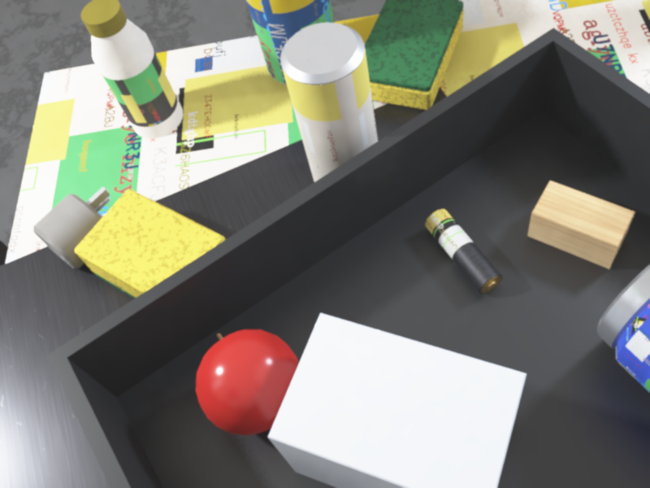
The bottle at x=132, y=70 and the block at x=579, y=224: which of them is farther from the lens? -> bottle
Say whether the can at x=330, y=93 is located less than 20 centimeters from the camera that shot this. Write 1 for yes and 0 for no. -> 0
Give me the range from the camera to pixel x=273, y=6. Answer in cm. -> 52.1
